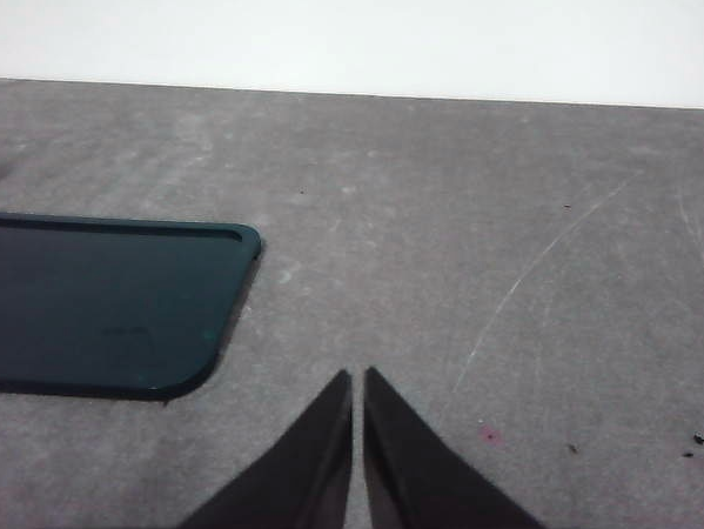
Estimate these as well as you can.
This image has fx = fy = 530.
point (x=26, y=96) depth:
25.8 inches
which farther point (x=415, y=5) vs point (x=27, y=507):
Point (x=415, y=5)
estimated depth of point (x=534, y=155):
21.0 inches
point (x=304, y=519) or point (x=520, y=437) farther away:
Point (x=520, y=437)
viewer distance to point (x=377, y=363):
11.3 inches
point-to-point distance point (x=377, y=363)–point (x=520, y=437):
3.1 inches
